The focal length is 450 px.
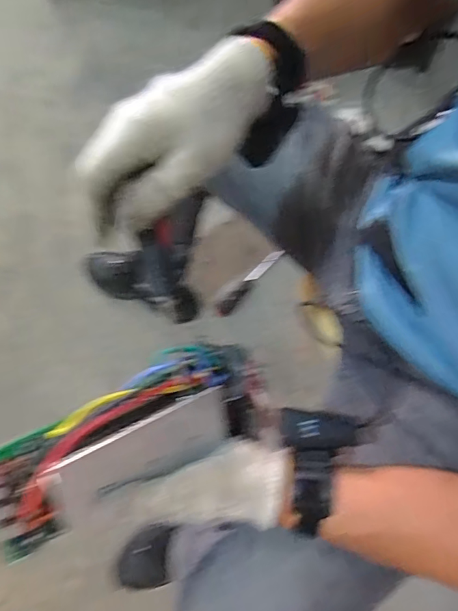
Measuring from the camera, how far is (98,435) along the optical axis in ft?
1.21

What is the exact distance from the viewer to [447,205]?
0.34 m

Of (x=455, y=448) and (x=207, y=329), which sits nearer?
(x=455, y=448)

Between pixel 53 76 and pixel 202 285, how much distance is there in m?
0.65

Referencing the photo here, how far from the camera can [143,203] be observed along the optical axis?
31.2 cm

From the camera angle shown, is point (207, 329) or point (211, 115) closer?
point (211, 115)

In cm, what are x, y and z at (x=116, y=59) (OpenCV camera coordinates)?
(-28.4, -62.2, 114.1)

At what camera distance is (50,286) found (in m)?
1.03

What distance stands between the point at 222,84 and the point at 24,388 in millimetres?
823

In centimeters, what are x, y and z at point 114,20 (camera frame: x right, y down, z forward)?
(-28.6, -71.4, 113.1)

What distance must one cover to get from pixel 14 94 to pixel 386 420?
3.774 ft

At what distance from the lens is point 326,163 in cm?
52.3

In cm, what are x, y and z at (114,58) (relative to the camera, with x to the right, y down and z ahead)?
(-29.0, -62.5, 114.0)

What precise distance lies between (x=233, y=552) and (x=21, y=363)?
71.7 centimetres

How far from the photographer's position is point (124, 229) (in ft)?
1.03

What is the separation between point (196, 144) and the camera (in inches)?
12.09

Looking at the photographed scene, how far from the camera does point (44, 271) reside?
40.48 inches

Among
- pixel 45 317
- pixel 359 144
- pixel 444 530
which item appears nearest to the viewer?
pixel 444 530

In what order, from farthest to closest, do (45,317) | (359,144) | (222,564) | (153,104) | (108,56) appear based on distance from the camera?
(108,56) → (45,317) → (359,144) → (222,564) → (153,104)

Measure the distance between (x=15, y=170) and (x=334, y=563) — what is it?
1055 millimetres

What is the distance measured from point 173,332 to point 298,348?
279 millimetres

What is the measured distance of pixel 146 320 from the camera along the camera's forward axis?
3.238 feet
